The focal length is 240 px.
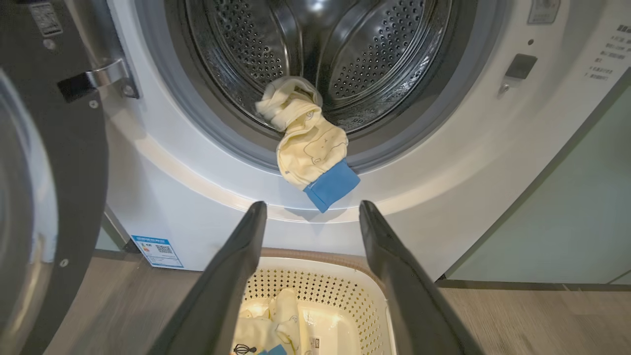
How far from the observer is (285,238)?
413mm

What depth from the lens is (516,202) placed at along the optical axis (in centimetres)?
33.3

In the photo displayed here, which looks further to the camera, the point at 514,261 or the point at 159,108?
the point at 514,261

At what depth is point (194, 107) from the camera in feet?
0.905

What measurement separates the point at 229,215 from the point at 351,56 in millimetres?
429

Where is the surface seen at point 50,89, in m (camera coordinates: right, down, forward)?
(-0.213, -0.068, 0.180)

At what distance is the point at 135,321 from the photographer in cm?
45.8

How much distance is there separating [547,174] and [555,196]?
2.21 inches

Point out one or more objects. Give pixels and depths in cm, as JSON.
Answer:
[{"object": "pale-yellow garment", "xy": [308, 147], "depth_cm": 31.5}, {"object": "blue-and-white sticker", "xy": [157, 251], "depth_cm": 46.8}, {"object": "washing machine", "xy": [197, 206], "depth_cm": 36.5}]

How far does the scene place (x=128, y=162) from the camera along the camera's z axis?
311 millimetres

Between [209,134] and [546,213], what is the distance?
0.497 meters

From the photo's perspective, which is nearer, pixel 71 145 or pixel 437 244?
pixel 71 145

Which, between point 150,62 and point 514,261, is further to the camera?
point 514,261

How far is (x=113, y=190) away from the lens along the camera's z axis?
1.144 ft

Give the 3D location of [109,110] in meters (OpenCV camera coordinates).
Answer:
(-0.230, -0.071, 0.261)

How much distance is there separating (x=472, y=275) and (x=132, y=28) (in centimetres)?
65.8

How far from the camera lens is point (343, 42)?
0.523 meters

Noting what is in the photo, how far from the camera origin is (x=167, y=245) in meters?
0.447
